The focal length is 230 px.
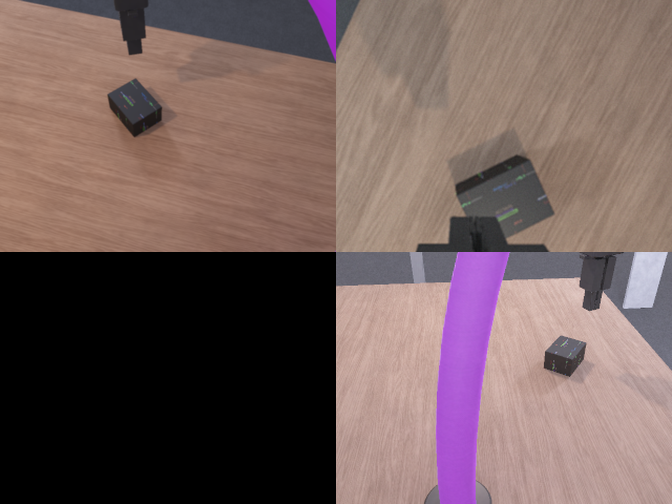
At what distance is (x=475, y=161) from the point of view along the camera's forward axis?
0.827ft

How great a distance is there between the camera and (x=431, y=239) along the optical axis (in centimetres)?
23.9

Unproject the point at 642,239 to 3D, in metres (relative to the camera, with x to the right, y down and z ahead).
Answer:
(0.163, 0.139, 0.301)

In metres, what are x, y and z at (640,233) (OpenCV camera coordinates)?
(0.160, 0.131, 0.301)

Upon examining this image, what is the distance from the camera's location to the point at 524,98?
0.267 metres

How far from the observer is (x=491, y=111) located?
0.257 meters

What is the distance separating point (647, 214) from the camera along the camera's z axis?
30.3cm

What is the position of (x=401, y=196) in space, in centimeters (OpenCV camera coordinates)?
(-11.4, 7.8, 23.1)

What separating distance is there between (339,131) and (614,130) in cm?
30.6

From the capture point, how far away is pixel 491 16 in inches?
10.16

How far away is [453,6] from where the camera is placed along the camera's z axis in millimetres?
248

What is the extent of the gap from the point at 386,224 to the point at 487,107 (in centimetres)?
17.1

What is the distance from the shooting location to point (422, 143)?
238 millimetres

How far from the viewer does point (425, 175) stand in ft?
0.782
